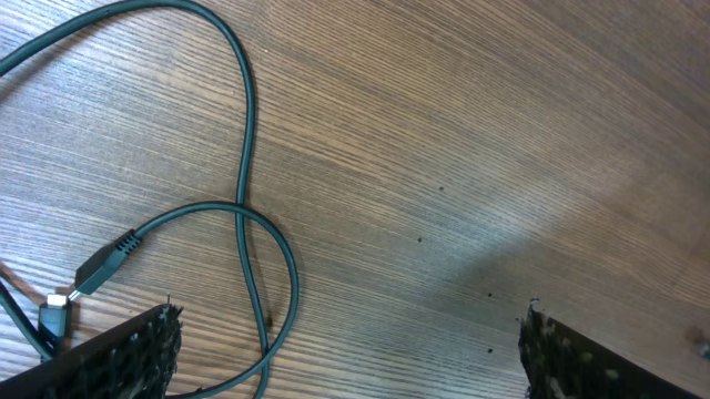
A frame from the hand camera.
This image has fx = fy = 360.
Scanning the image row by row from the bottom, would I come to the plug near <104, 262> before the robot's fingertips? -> No.
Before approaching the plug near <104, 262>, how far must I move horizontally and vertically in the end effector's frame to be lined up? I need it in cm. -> 14 centimeters to the left, 5 centimeters down.
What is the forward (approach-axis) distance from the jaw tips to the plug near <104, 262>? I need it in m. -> 0.10 meters.
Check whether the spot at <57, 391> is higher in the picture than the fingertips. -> No.
